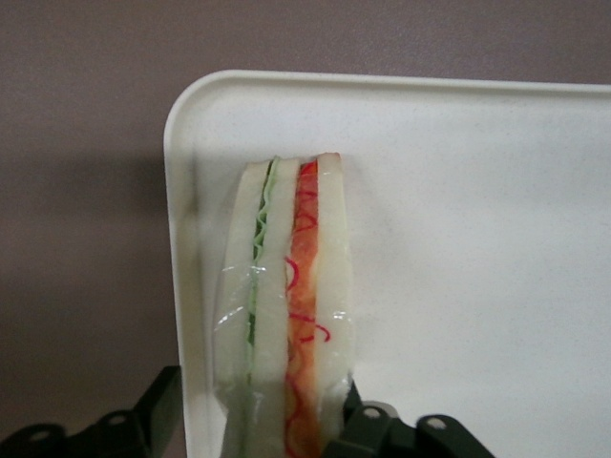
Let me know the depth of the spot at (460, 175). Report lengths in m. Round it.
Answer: About 0.19 meters
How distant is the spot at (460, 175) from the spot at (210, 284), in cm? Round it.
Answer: About 15 centimeters
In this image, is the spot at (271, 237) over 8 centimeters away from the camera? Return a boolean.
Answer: True
